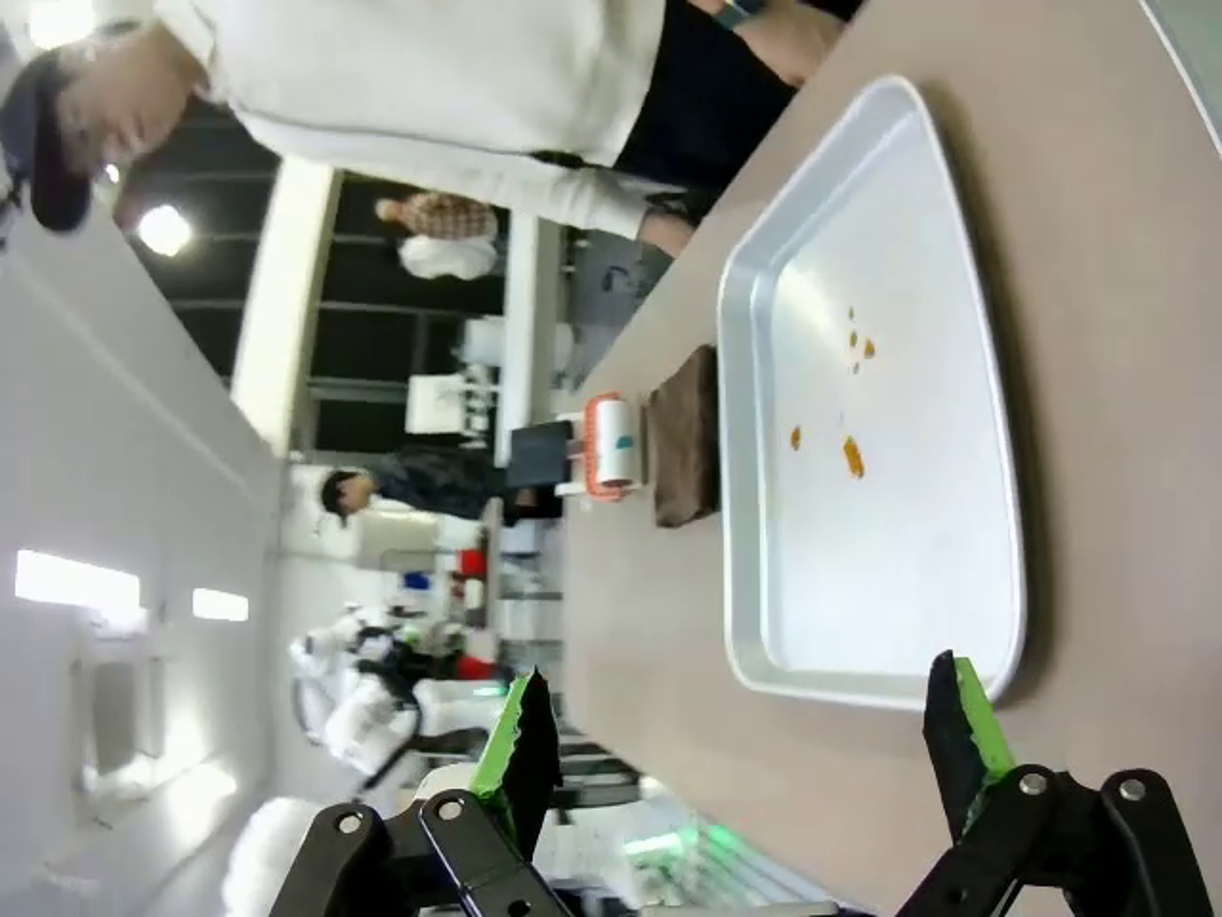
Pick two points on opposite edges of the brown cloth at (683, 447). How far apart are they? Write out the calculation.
True size ~ 16.4 cm
Endpoints: (681, 366), (686, 522)
Size in the image = sqrt((686 - 681)**2 + (522 - 366)**2) = 156 px
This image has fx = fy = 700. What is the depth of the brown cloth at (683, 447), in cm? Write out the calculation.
Distance = focal length * true size / size in the image = 700 * 16.4 / 156 = 73.6 cm
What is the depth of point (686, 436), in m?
0.69
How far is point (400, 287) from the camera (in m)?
6.60
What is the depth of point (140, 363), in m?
2.90
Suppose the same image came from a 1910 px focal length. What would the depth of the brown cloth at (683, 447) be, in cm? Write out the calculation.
Distance = focal length * true size / size in the image = 1910 * 16.4 / 156 = 200.8 cm
